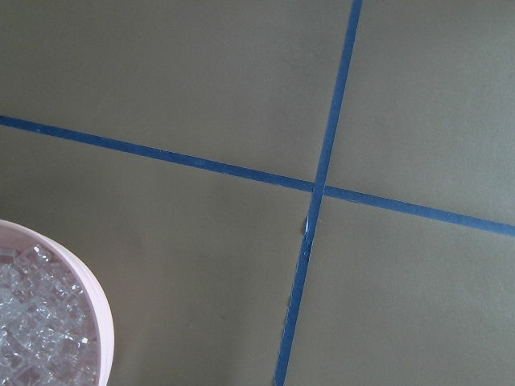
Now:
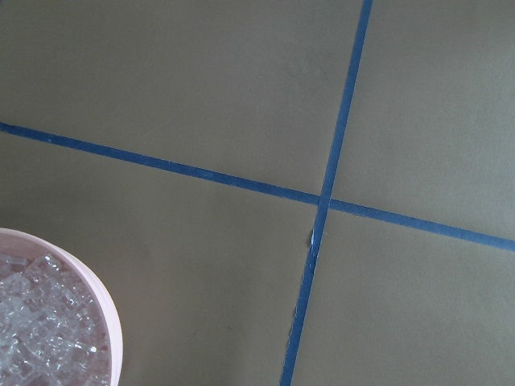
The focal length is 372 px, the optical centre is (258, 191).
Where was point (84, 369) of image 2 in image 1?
[76, 360]
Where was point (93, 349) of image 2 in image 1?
[85, 340]
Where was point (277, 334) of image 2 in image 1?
[272, 323]
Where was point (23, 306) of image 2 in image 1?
[13, 298]
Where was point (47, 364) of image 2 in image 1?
[37, 356]
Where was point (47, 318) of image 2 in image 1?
[37, 309]
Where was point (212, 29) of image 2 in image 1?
[202, 13]
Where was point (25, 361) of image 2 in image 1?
[15, 353]
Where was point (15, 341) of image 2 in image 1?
[4, 333]
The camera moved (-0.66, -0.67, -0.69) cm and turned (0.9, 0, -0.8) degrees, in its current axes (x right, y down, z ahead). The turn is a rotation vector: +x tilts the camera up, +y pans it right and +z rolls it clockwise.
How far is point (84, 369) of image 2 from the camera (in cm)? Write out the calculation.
Same point in image 1: (76, 360)
Lens distortion: small
Corrected for the turn = (76, 360) rotated by (-0.9, 0, 0.8) degrees = (72, 365)
Shift in x = 72 - 84 = -12 px
Pixels from centre = 72 - 258 = -186 px
Depth = (focal length * move right - pixels from centre * move ahead) / shift = (372 * (-0.66) - (-186) * (-0.69)) / (-12) = (-245.52 - 128.34) / (-12) = -373.86 / (-12) = 31.2 cm
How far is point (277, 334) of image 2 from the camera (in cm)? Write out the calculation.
Same point in image 1: (272, 323)
Lens distortion: small
Corrected for the turn = (272, 323) rotated by (-0.9, 0, 0.8) degrees = (270, 330)
Shift in x = 270 - 277 = -7 px, too small to triangulate
Depth ≈ 35.3 cm
